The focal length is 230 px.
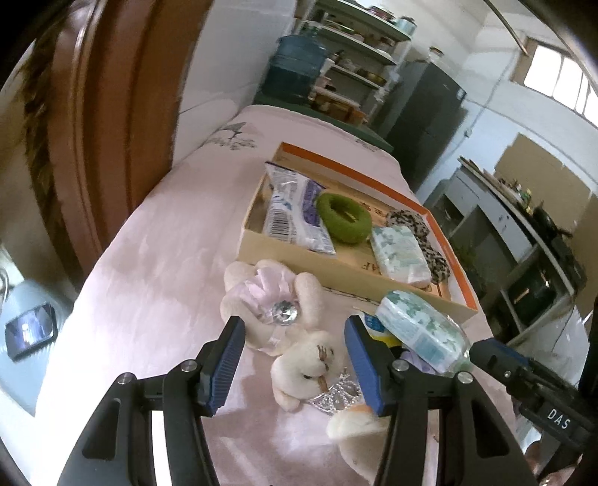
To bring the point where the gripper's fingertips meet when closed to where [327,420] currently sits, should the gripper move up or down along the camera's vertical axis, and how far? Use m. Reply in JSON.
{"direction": "down", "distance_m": 0.067}

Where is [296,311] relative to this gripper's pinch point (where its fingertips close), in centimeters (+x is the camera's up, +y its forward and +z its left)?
(0.3, 1.3, 0.0)

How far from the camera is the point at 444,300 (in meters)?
0.205

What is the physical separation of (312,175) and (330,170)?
0.105 ft

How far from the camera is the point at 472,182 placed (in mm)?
1132

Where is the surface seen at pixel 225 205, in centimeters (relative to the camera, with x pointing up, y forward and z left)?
(5.7, 22.2, 7.2)

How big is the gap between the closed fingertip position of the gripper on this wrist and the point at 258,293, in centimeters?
2.9

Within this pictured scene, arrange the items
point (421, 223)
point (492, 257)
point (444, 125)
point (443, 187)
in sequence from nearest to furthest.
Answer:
point (421, 223)
point (492, 257)
point (443, 187)
point (444, 125)

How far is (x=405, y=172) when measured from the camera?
2195mm

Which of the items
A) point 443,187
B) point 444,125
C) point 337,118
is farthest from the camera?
point 444,125

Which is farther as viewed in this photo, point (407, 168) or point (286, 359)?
point (407, 168)

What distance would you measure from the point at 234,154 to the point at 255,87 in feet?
2.381

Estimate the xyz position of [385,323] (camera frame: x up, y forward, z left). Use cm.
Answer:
(-4.8, 16.2, -6.8)

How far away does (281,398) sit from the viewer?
4.68 inches

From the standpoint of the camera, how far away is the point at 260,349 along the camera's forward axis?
0.428ft

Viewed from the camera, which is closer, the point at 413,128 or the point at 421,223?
the point at 421,223

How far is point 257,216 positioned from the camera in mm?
220

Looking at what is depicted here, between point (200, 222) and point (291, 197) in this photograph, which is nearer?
point (200, 222)

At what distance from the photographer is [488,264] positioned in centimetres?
117.5

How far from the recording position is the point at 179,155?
0.837ft

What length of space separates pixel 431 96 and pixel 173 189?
244.8cm

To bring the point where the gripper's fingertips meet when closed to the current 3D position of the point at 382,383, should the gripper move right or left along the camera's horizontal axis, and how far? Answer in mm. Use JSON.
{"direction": "right", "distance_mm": 30}

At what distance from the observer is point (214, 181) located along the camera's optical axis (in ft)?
0.803

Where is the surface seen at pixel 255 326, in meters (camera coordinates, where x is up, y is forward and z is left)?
(-0.038, 0.127, 0.024)

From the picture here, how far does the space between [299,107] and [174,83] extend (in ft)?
3.400

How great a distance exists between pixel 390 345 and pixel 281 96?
1.237 metres

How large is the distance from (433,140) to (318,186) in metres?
2.476
